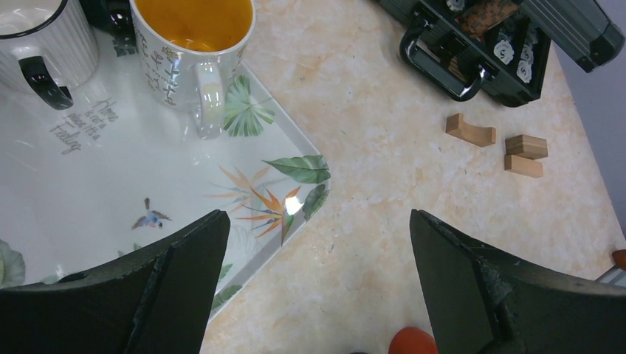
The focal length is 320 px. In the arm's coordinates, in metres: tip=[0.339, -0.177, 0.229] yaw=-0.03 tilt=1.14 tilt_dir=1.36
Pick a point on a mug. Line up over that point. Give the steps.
Mug: pixel (49, 48)
Spot straight below the gripper: (244, 238)
Offset right in the picture ≈ -0.162 m
Offset up in the picture ≈ 0.126 m
Picture right, in the arm's axes = (cos(yaw), sin(yaw)) = (cos(-0.03), sin(-0.03)) = (1.000, -0.030)
Picture up, in the arm's axes = (-sin(yaw), cos(yaw)) = (0.030, 1.000)
Move = offset right · picture right + offset up · picture up = -0.162 · (1.000, -0.030) + 0.126 · (0.030, 1.000) = (-0.158, 0.131) m
Target = tip + move = (0.339, -0.177) + (-0.158, 0.131) = (0.181, -0.046) m
Distance to move = √((-0.158)² + 0.131²) = 0.205 m
Already lined up (within 0.02 m)? 0.205 ≥ 0.02, so no
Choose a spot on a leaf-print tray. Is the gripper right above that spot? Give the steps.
Leaf-print tray: pixel (114, 176)
Spot straight below the gripper: (244, 238)
Offset right in the picture ≈ -0.126 m
Offset up in the picture ≈ 0.053 m
Picture right, in the arm's axes = (cos(yaw), sin(yaw)) = (cos(-0.03), sin(-0.03)) = (1.000, -0.030)
Picture up, in the arm's axes = (-sin(yaw), cos(yaw)) = (0.030, 1.000)
Move = offset right · picture right + offset up · picture up = -0.126 · (1.000, -0.030) + 0.053 · (0.030, 1.000) = (-0.124, 0.057) m
Target = tip + move = (0.339, -0.177) + (-0.124, 0.057) = (0.215, -0.120) m
Distance to move = √((-0.124)² + 0.057²) = 0.136 m
Lined up (within 0.02 m)? 0.136 ≥ 0.02, so no
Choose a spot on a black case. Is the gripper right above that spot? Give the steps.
Black case: pixel (572, 21)
Spot straight below the gripper: (244, 238)
Offset right in the picture ≈ 0.353 m
Offset up in the picture ≈ 0.260 m
Picture right, in the arm's axes = (cos(yaw), sin(yaw)) = (cos(-0.03), sin(-0.03)) = (1.000, -0.030)
Picture up, in the arm's axes = (-sin(yaw), cos(yaw)) = (0.030, 1.000)
Move = offset right · picture right + offset up · picture up = 0.353 · (1.000, -0.030) + 0.260 · (0.030, 1.000) = (0.361, 0.249) m
Target = tip + move = (0.339, -0.177) + (0.361, 0.249) = (0.700, 0.072) m
Distance to move = √(0.361² + 0.249²) = 0.439 m
Lined up (within 0.02 m)? 0.439 ≥ 0.02, so no
